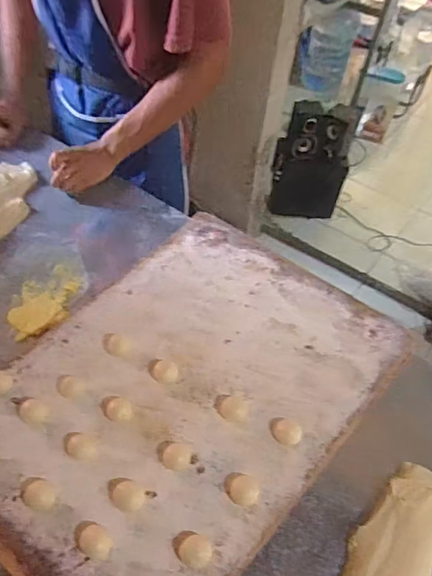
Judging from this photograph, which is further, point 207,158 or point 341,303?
point 207,158

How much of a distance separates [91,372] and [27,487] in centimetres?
18.0

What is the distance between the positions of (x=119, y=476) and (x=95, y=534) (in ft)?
0.25

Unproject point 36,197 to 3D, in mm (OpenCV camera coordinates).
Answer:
(-364, -166, 930)

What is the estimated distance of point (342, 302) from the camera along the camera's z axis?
0.72 m

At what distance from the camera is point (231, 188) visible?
209.7 centimetres

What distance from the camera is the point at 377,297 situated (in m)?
2.11

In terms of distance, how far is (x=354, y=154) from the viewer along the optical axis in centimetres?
247.6

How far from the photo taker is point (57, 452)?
1.656 ft

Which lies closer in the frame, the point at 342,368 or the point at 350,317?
the point at 342,368

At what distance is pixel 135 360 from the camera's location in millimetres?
620

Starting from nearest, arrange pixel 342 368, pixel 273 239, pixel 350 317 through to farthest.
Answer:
pixel 342 368 < pixel 350 317 < pixel 273 239

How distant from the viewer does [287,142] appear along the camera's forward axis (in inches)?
86.16

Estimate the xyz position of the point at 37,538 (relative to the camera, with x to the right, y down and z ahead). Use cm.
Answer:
(-20.7, 28.4, 42.9)

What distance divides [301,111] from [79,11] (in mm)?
1367

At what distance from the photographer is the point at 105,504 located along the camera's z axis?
467 mm

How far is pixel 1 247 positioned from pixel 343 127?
1.66 meters

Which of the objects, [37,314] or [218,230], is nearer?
[37,314]

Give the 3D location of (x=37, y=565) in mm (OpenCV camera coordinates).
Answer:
(-200, 306, 408)

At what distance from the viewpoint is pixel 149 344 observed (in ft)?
2.11

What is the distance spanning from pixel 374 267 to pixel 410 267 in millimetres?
157

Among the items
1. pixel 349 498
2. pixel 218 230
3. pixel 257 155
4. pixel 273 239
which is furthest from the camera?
pixel 273 239

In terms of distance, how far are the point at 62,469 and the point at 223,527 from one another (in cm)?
21.3
